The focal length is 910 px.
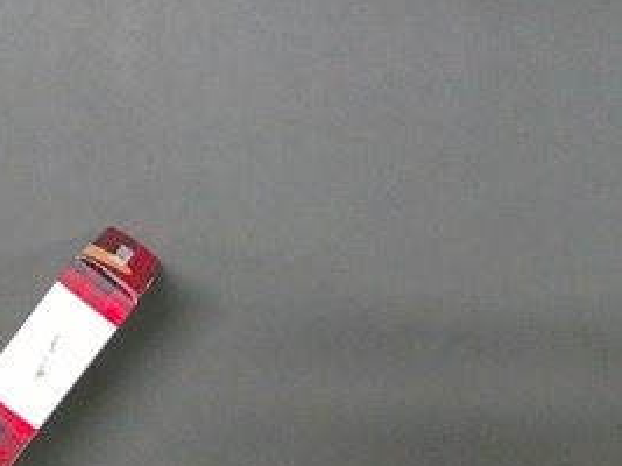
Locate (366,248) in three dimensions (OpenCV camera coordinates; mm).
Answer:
(34, 9, 560)

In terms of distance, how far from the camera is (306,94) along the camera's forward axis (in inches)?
21.40

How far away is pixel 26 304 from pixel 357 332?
0.697 feet

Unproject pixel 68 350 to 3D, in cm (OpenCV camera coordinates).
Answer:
(-13.5, 6.5, 49.6)

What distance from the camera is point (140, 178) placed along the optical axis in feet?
1.790

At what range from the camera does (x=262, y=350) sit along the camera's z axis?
56.6 centimetres

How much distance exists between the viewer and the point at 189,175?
21.54 inches

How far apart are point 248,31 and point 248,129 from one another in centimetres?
5.8

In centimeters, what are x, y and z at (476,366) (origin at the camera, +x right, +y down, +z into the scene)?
(10.3, 8.4, 57.6)

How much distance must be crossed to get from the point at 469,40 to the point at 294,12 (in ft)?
0.346

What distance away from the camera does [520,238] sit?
1.850ft

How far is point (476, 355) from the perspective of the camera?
575mm

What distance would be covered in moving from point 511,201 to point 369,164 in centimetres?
9.0

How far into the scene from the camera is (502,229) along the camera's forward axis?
562mm

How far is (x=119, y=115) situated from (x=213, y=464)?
228 mm

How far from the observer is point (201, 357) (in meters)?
0.564

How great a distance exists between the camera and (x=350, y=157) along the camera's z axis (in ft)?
1.807
